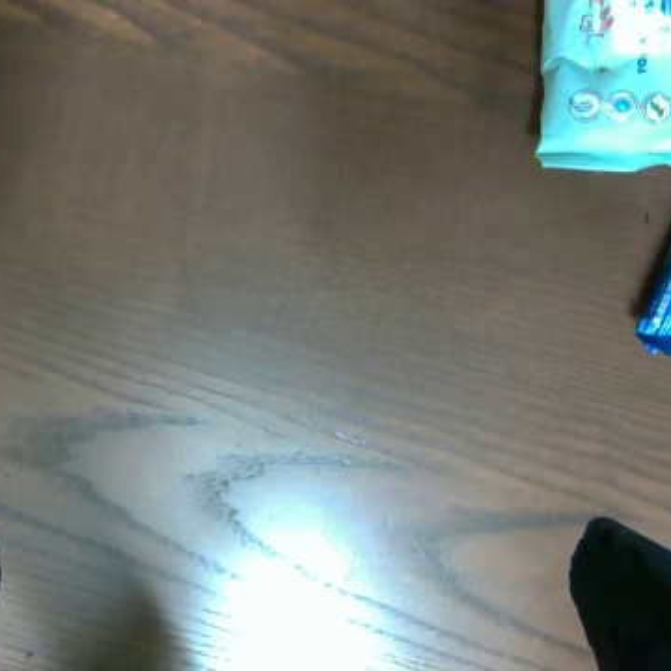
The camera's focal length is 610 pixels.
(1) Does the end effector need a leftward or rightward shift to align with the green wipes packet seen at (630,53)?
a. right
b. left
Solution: a
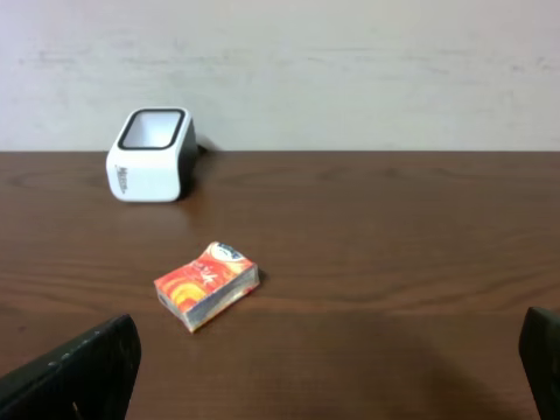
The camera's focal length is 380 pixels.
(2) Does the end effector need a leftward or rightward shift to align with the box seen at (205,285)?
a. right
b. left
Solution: b
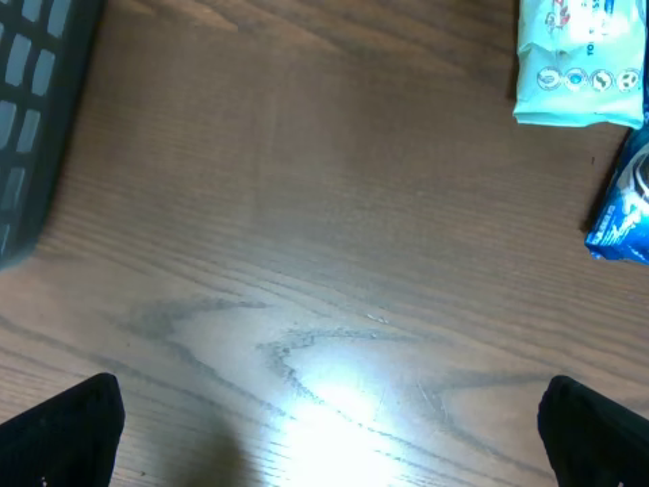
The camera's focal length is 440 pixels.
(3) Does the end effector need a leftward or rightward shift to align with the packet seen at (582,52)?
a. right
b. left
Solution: a
